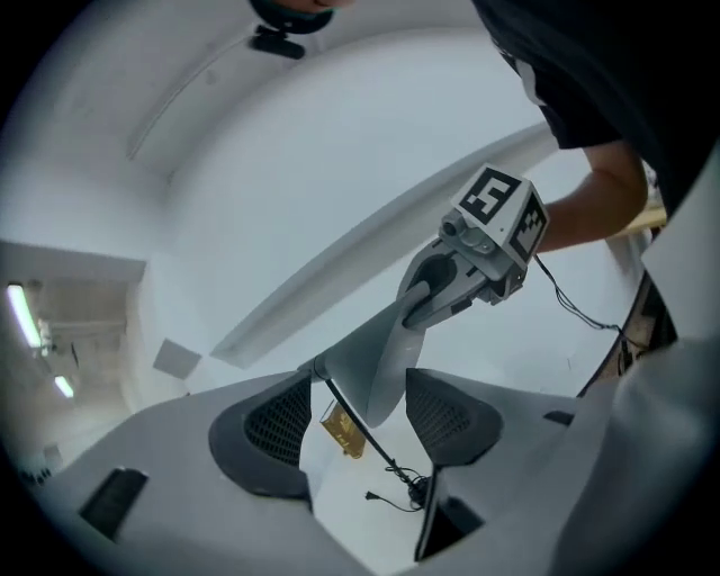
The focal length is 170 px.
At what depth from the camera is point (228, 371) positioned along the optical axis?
673mm

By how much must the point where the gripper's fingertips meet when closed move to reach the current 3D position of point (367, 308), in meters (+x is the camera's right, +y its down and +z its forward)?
(0.013, 0.033, 0.563)

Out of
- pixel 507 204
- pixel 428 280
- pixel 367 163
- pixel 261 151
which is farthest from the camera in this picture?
pixel 261 151

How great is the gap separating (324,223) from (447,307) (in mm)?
496

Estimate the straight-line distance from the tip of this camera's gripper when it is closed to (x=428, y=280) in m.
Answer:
0.154

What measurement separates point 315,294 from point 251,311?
0.883 feet

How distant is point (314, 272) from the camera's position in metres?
0.696

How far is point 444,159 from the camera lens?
47.6cm

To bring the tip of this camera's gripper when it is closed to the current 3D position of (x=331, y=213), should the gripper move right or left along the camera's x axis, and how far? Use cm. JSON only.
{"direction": "left", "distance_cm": 11.1}

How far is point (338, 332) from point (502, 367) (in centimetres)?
72.5

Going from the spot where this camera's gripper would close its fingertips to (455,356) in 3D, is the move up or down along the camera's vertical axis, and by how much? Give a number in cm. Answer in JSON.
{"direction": "down", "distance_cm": 22.3}

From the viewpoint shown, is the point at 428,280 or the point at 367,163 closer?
the point at 428,280

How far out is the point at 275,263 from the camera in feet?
1.875

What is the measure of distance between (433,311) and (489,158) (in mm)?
929

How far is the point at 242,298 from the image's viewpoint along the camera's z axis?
597mm

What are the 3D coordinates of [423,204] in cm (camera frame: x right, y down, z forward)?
(25.4, -34.4, 64.0)

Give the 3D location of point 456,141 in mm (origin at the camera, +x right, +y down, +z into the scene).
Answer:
(350, -544, 468)

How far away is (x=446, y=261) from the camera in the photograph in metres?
0.194

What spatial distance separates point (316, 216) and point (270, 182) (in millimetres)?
296

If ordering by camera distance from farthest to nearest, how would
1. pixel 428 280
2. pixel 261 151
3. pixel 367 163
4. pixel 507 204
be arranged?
pixel 261 151, pixel 367 163, pixel 428 280, pixel 507 204

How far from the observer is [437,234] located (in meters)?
0.628

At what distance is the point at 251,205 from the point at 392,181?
0.572 metres

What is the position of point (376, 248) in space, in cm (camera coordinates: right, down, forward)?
(5.8, -15.8, 67.1)

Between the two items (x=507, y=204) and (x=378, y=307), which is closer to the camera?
(x=507, y=204)

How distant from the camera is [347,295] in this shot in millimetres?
689

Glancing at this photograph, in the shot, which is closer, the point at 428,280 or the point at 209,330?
the point at 428,280

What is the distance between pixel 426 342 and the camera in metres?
0.624
